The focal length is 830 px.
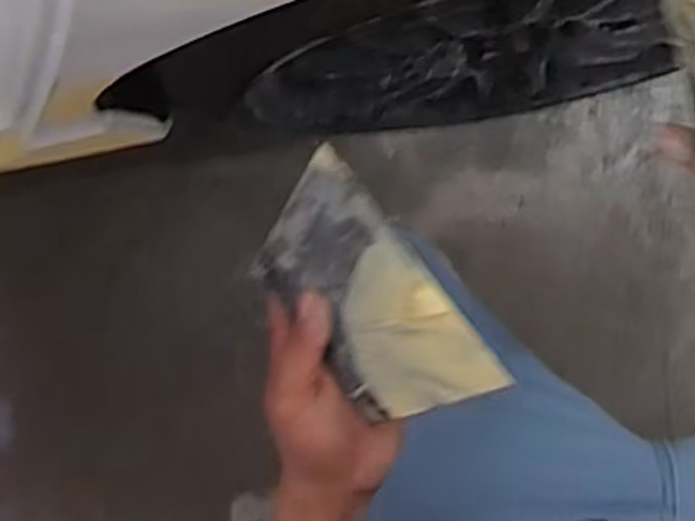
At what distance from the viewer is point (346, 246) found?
1.421 feet

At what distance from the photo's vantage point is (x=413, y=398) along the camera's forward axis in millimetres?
444

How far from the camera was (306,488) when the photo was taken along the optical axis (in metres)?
0.47

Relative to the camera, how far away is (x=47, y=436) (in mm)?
1207

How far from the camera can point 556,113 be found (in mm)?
1044

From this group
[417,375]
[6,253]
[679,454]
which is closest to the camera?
[417,375]

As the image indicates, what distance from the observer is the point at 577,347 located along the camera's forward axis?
1.07 meters

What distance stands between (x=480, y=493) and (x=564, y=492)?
59 millimetres

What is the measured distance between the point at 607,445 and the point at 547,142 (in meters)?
0.50

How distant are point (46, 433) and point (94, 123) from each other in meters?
0.65

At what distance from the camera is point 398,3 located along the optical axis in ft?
1.76

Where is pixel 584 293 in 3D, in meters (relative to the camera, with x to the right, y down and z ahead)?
(0.296, 0.041, 1.059)

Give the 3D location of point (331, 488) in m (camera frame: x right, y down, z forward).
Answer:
(-0.009, 0.127, 0.466)

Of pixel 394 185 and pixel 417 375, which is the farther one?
pixel 394 185

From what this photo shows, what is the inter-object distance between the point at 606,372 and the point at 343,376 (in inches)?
26.56

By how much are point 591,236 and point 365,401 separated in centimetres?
64.9

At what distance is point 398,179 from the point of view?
1.10 meters

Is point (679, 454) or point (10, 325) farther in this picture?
point (10, 325)

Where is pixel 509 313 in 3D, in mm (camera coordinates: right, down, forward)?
(209, 69, 1089)

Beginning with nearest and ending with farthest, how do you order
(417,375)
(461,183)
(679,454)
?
1. (417,375)
2. (679,454)
3. (461,183)

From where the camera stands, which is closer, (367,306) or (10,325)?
(367,306)

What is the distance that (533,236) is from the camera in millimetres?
1067

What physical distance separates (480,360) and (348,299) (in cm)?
7.8
